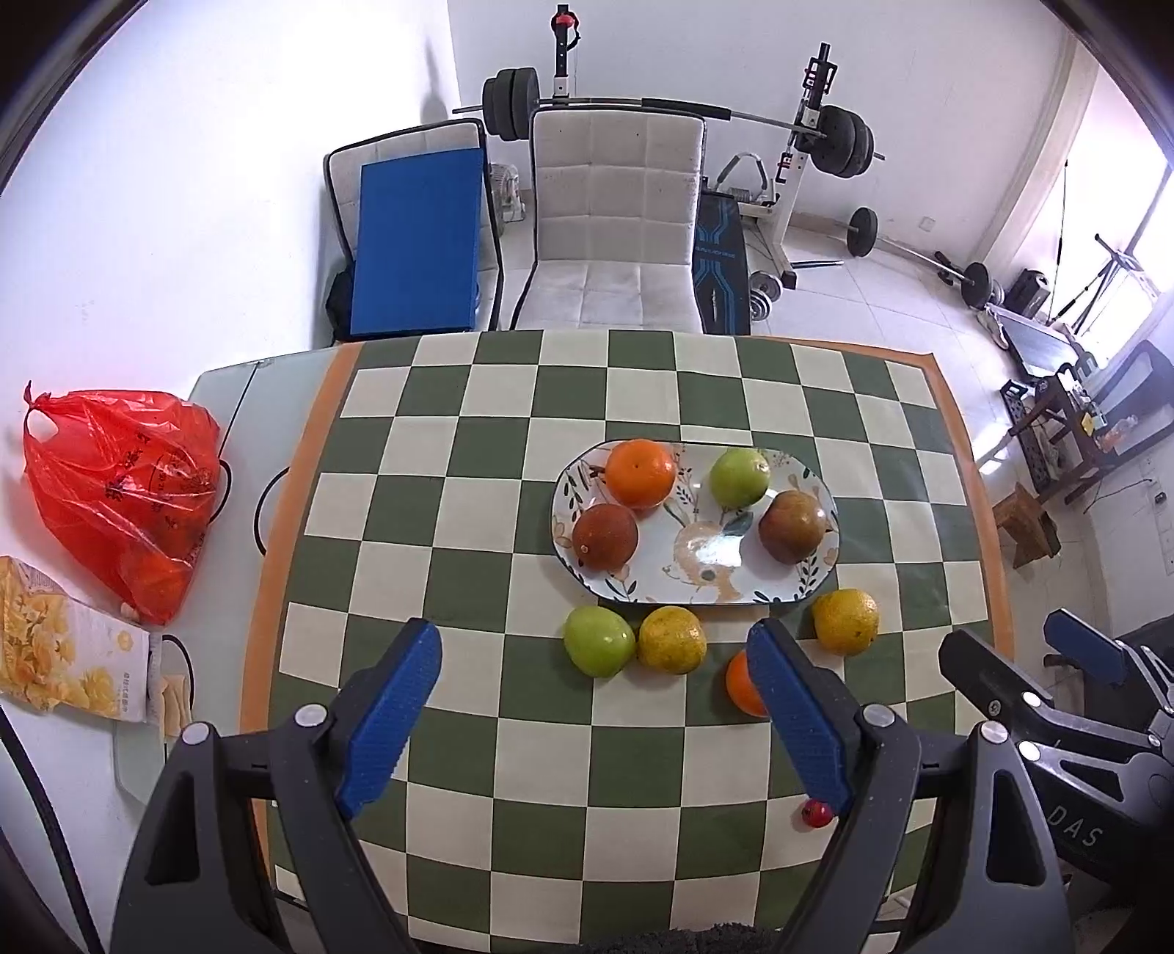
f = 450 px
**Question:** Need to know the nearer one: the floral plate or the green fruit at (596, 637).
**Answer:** the green fruit

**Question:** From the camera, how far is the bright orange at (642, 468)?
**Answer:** ~37.8 cm

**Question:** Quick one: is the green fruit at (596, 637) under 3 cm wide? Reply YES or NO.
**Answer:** NO

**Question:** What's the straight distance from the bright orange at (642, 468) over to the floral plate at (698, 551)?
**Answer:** ~9.3 cm

